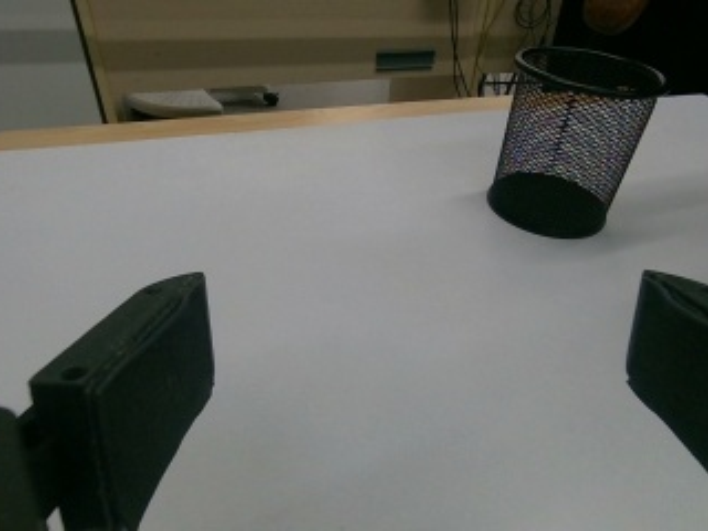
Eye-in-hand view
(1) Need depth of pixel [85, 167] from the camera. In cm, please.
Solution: About 35 centimetres from the camera.
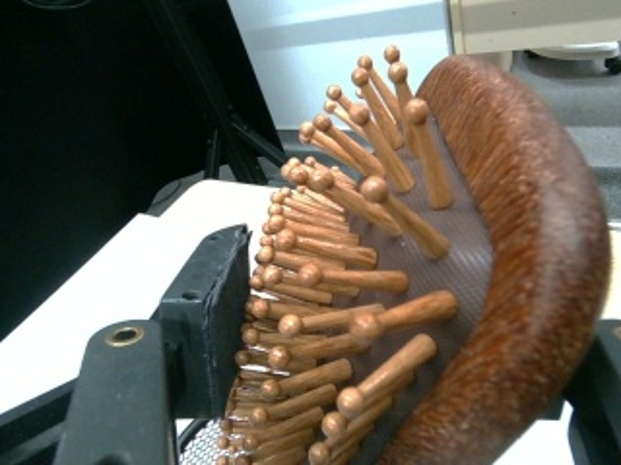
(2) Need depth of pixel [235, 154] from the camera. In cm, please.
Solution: About 150 centimetres from the camera.
